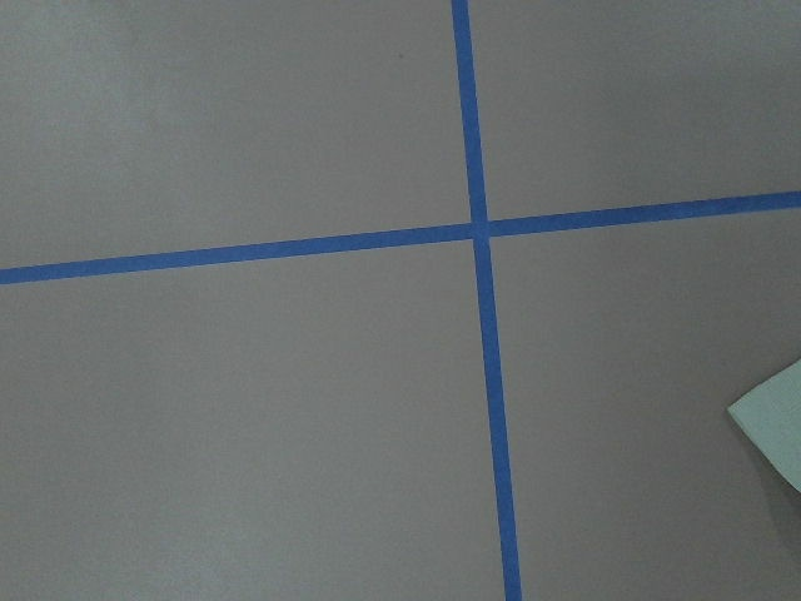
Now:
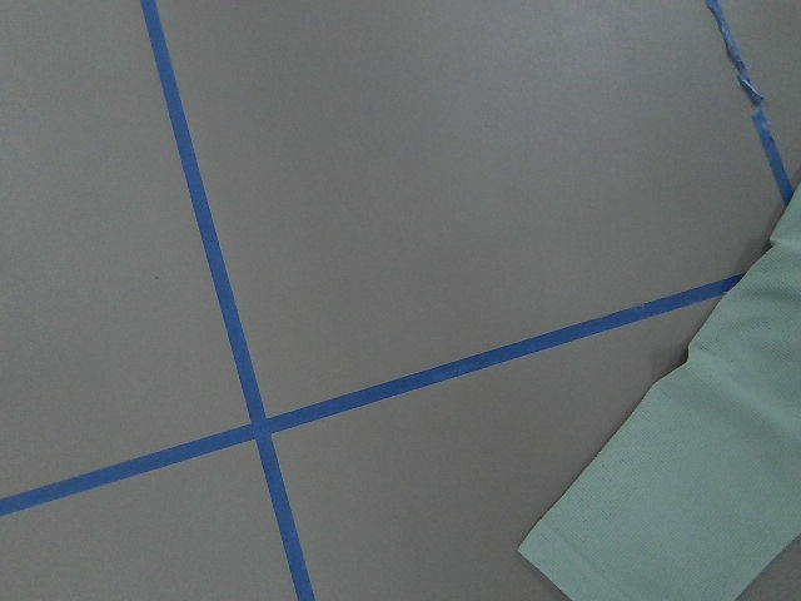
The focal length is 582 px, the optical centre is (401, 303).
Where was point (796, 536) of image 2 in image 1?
out of view
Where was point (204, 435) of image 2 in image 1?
[424, 225]
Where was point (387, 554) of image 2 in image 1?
[587, 381]
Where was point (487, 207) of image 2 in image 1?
[777, 34]
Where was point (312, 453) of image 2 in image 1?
[529, 265]
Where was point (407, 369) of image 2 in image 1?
[647, 199]
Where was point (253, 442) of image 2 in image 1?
[470, 241]
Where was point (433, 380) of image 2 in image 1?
[674, 215]
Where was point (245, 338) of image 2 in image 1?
[481, 135]
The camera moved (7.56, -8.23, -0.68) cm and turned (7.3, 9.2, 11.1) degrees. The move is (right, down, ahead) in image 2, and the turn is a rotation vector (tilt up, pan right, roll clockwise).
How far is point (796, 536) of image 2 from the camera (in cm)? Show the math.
Same point in image 1: out of view, so can't triangulate
Depth ~ 37.8 cm
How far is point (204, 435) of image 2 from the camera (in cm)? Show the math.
Same point in image 1: (424, 225)
Lens distortion: small
Corrected for the turn = (424, 225) rotated by (-7.3, -9.2, -11.1) degrees = (323, 305)
Disparity in y = 305 - 435 = -130 px
Pixels from centre = 305 - 303 = 2 px
Depth = (focal length * move down - pixels from centre * move ahead) / disparity = (582 * (-8.23) - 2 * (-0.68)) / (-130) = (-4789.86 - (-1.36)) / (-130) = -4788.5 / (-130) = 36.8 cm
